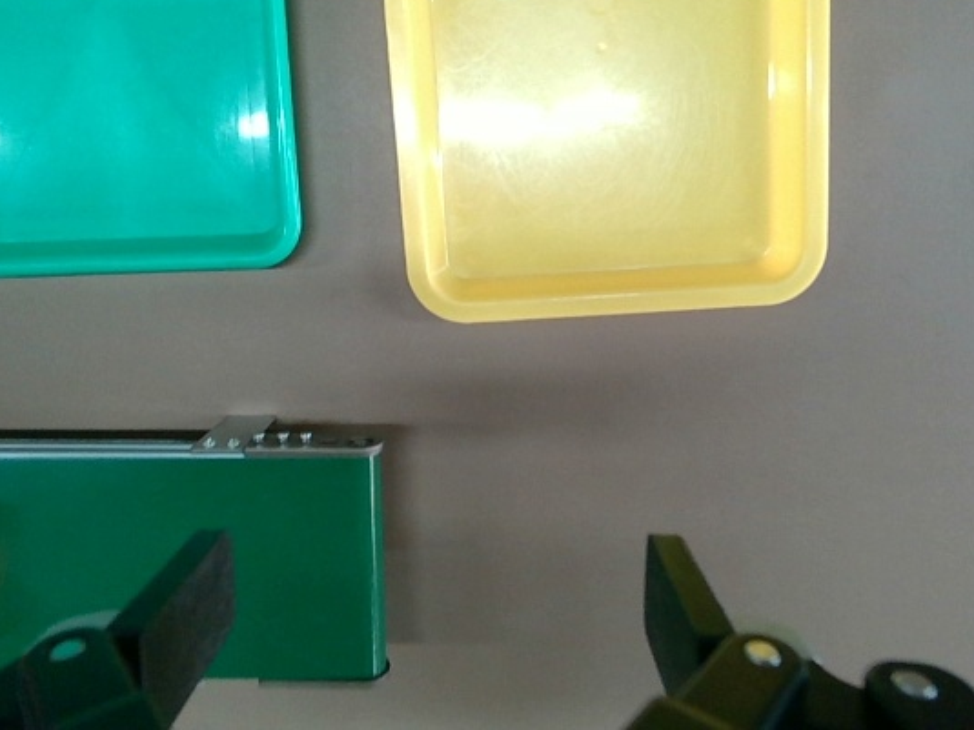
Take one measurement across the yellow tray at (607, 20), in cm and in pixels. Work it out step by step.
True size ~ 26.5 cm
Opposite edges: (394, 89), (827, 89)
Size in the image = 827 - 394 = 433 px
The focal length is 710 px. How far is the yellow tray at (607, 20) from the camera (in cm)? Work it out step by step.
Distance from the camera = focal length * true size / size in the image = 710 * 26.5 / 433 = 43.5 cm
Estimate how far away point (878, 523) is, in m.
0.495
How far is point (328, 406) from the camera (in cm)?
48.7
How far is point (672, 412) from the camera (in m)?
0.484
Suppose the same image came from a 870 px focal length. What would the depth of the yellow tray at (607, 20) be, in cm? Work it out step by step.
Distance from the camera = focal length * true size / size in the image = 870 * 26.5 / 433 = 53.2 cm
